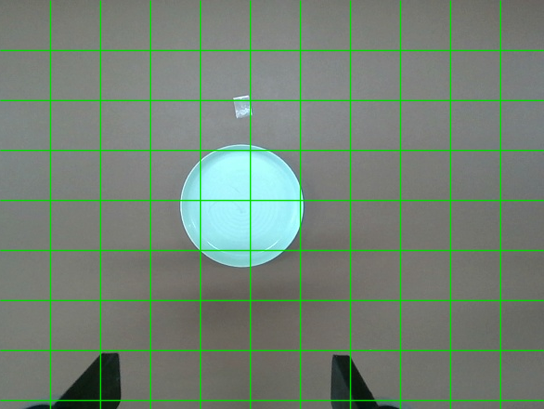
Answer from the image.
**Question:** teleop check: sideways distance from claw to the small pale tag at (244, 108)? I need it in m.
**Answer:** 0.002 right

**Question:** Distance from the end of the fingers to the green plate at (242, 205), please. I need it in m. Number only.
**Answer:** 0.402

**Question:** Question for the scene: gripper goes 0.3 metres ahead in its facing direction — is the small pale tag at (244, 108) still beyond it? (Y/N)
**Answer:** Y

